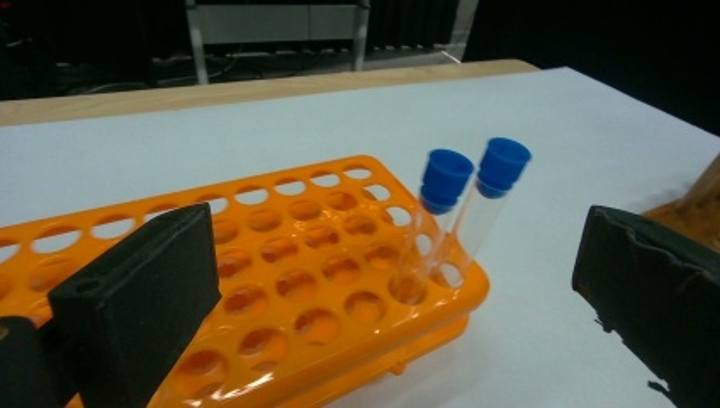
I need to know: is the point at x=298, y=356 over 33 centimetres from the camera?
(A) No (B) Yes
(A)

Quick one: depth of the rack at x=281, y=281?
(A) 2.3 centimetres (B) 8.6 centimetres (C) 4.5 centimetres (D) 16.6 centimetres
(D)

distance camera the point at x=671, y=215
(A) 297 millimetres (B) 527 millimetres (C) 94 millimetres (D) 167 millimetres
(A)

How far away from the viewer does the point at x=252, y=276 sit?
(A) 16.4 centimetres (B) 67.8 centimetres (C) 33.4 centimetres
(A)

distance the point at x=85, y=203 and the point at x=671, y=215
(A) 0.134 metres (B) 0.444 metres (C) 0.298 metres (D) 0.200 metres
(B)

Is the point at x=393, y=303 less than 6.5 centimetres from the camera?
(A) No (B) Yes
(A)

